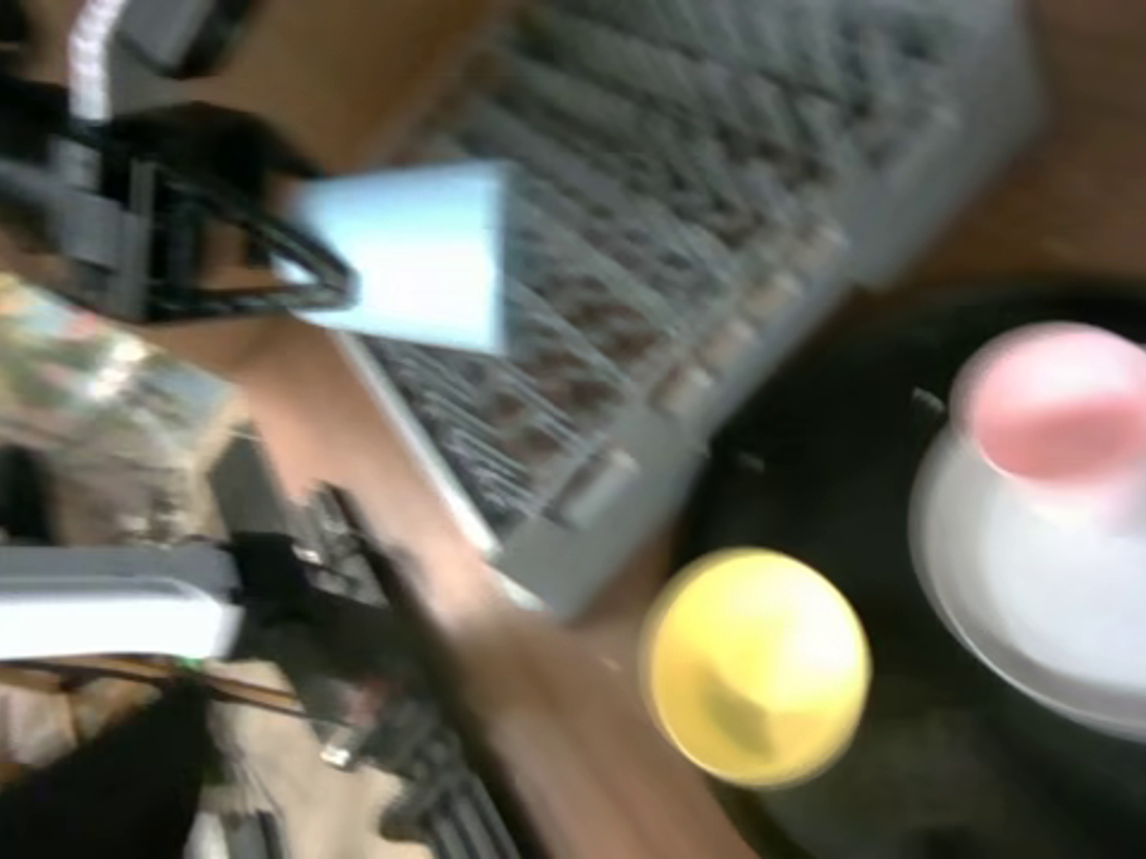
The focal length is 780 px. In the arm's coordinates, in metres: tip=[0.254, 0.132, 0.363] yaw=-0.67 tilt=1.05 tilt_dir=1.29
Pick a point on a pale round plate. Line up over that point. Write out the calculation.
Pale round plate: at (1140, 619)
Where the gripper would land: (972, 818)
Gap right in the picture ~ 0.092 m
Gap up in the picture ~ 0.083 m
Picture right, in the arm's axes = (cos(yaw), sin(yaw)) = (cos(-0.67), sin(-0.67)) = (0.784, -0.621)
Picture up, in the arm's axes = (-sin(yaw), cos(yaw)) = (0.621, 0.784)
Move = gap right * picture right + gap up * picture up = 0.092 * (0.784, -0.621) + 0.083 * (0.621, 0.784) = (0.124, 0.008) m
New position = tip + move = (0.254, 0.132) + (0.124, 0.008) = (0.378, 0.140) m
Length of the move = sqrt(0.124**2 + 0.008**2) = 0.124 m
Lined up before moving (within 0.02 m)? 0.124 >= 0.02, so no
